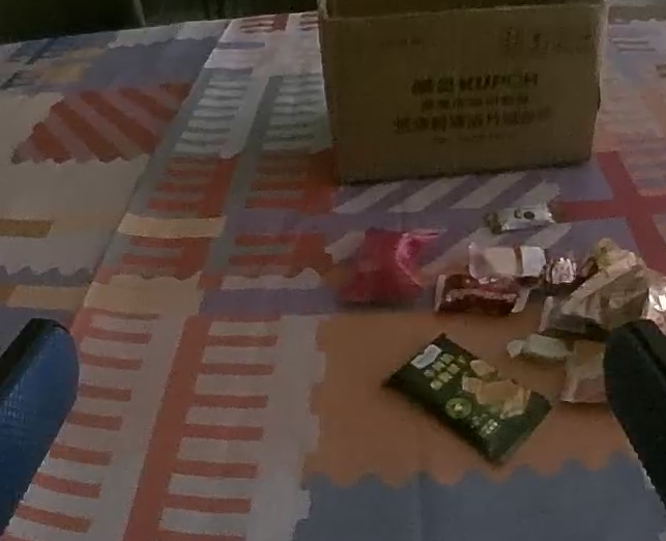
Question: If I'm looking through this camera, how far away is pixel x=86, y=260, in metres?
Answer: 0.502 metres.

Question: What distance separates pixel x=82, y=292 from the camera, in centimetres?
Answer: 47.4 centimetres.

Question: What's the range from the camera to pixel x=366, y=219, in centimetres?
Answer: 51.8 centimetres.

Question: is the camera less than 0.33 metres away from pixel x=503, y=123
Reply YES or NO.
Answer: NO.

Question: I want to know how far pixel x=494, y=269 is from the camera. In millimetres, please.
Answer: 444 millimetres.

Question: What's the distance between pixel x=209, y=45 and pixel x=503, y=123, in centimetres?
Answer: 49.7 centimetres.

